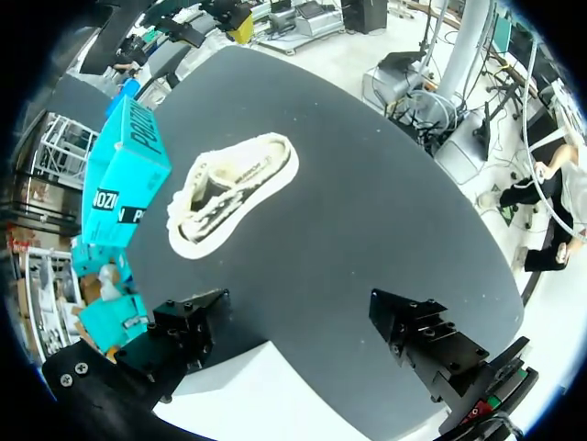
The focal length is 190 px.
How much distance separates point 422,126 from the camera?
0.811m

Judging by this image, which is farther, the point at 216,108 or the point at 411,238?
the point at 216,108

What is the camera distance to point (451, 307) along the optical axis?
209 millimetres

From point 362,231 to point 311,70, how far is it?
5.266 ft

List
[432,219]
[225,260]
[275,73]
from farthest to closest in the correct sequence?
[275,73]
[225,260]
[432,219]

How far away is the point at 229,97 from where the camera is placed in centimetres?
36.6

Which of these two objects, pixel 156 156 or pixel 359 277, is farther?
pixel 156 156

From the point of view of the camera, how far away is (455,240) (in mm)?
224

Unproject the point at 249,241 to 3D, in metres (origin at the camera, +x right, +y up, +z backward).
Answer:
(-0.077, -0.024, -0.299)

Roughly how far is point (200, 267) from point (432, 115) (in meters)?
1.207

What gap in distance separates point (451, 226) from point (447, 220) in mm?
13

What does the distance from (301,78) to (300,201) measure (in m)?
0.280

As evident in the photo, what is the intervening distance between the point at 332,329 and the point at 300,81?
18.17 inches

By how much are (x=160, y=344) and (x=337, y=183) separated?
0.904ft

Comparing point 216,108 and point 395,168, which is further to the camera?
point 216,108

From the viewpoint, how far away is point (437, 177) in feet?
0.795

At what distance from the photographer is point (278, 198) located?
297 mm

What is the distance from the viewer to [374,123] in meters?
0.277

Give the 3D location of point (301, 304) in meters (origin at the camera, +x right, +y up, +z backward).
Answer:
(0.003, -0.114, -0.266)

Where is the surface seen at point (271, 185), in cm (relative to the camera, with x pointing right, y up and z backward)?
(-4.0, 5.8, -27.4)

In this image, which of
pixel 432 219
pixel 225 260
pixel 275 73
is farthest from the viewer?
pixel 275 73

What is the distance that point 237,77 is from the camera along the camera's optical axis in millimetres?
378

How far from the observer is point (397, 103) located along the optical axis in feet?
2.574
